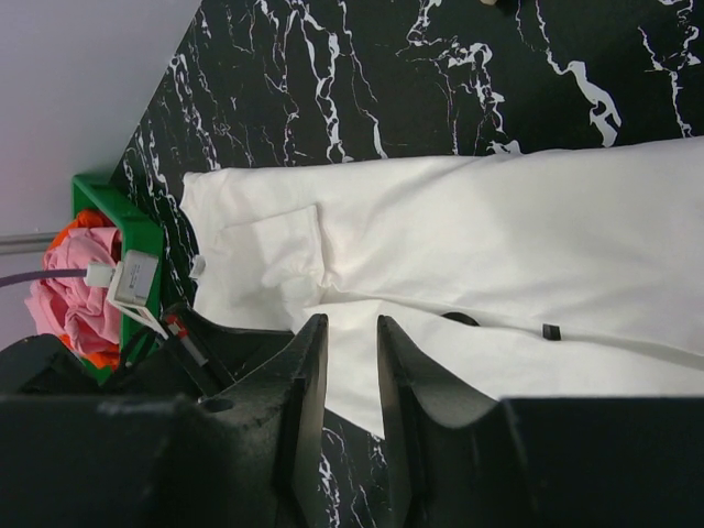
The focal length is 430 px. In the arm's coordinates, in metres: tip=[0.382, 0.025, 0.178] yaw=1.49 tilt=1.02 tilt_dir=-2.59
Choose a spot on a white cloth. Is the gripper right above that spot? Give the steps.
White cloth: at (580, 241)
Spot straight below the gripper: (536, 277)
Gap right in the image ≈ 0.024 m
Gap up in the image ≈ 0.023 m
Image right, in the arm's axes = (cos(yaw), sin(yaw)) = (cos(1.49), sin(1.49)) = (0.081, 0.997)
Image up, in the arm's axes = (-sin(yaw), cos(yaw)) = (-0.997, 0.081)
Move = gap right * image right + gap up * image up = 0.024 * (0.081, 0.997) + 0.023 * (-0.997, 0.081) = (-0.021, 0.026) m
Goal = tip + move = (0.382, 0.025) + (-0.021, 0.026) = (0.361, 0.051) m
Distance to move = sqrt((-0.021)^2 + 0.026^2) = 0.033 m
Lined up (within 0.02 m)? 0.033 >= 0.02, so no
